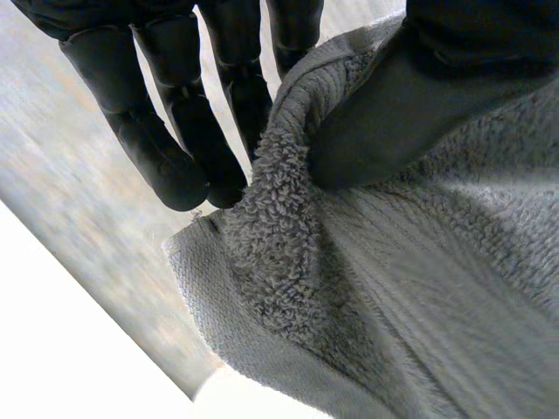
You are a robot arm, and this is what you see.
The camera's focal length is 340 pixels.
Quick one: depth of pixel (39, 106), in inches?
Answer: About 23.2 inches.
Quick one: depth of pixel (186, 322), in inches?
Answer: About 26.7 inches.
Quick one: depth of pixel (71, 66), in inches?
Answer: About 23.3 inches.
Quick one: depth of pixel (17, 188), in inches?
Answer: About 23.6 inches.
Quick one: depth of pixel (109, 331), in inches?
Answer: About 24.4 inches.
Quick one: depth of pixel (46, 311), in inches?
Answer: About 23.1 inches.
